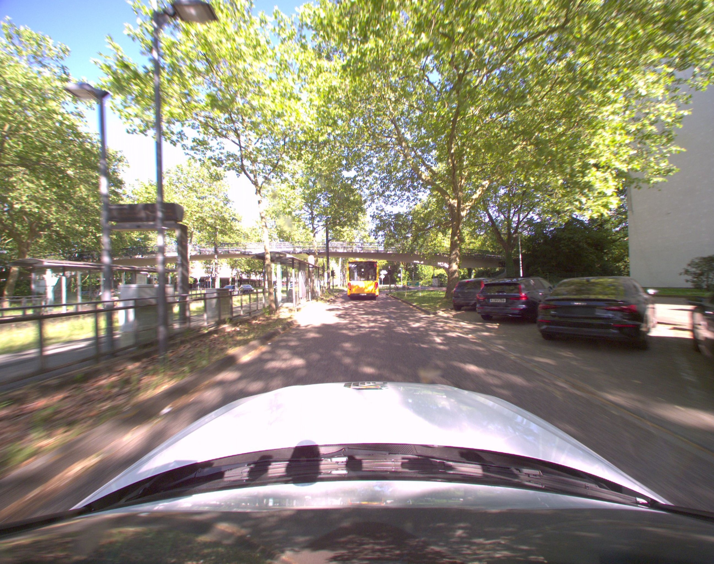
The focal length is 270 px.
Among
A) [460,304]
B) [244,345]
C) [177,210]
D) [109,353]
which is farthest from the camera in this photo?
[460,304]

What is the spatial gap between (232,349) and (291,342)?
150 cm

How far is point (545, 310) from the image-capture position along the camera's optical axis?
5.73m

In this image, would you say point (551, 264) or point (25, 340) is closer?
point (25, 340)

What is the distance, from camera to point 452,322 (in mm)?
9366

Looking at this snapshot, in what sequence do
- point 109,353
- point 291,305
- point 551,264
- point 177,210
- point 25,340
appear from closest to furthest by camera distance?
point 109,353 → point 177,210 → point 25,340 → point 291,305 → point 551,264

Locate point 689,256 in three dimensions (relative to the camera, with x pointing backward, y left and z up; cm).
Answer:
(-1478, -1811, 130)

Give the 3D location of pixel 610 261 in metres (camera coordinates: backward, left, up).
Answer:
(-32.72, -30.46, 2.31)

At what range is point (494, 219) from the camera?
36.3m

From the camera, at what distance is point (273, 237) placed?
156 ft

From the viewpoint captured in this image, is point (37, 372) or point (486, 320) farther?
point (486, 320)

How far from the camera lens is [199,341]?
19.3 feet

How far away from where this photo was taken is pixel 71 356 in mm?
4538

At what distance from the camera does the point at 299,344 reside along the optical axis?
6.57 m

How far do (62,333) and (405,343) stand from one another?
34.0 ft

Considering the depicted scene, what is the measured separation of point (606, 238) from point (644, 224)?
14111mm

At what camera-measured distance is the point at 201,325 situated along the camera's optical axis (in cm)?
679

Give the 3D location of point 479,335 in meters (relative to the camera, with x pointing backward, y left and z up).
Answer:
(-7.04, -3.09, -1.44)

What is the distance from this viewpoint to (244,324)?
8.67 meters

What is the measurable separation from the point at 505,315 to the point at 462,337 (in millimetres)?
2605

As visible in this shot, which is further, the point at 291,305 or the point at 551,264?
the point at 551,264

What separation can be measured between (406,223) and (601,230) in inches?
930

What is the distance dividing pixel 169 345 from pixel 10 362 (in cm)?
203
